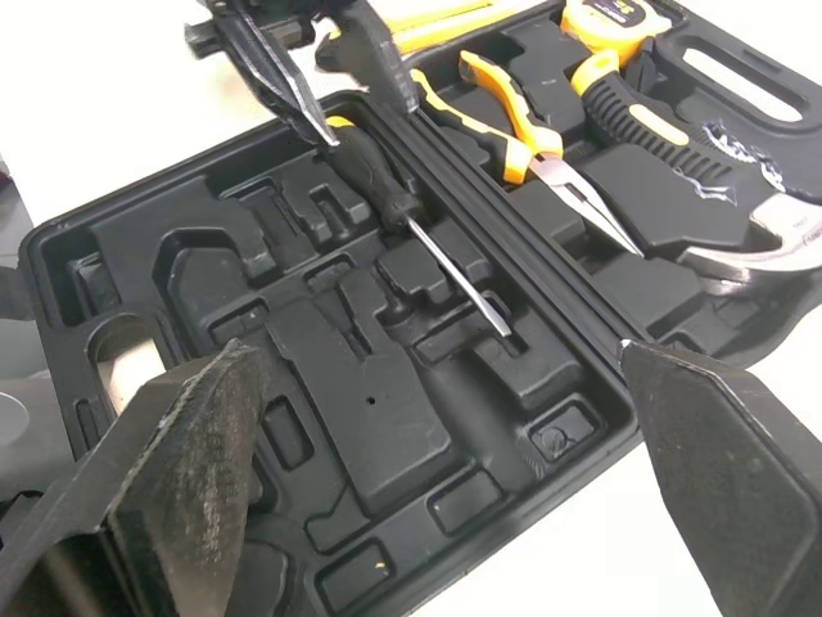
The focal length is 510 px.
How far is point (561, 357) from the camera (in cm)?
20.4
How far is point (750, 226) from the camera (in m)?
0.23
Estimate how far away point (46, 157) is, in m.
0.31
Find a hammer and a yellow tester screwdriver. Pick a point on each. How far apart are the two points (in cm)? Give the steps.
Hammer: at (786, 217), depth ~ 22.7 cm
Yellow tester screwdriver: at (537, 148), depth ~ 25.5 cm
Offset across the image ~ 11.4 cm
Depth offset = 25.5 - 22.7 = 2.8 cm
Total distance = sqrt(offset across the image**2 + depth offset**2) = sqrt(11.4**2 + 2.8**2) = 11.7 cm
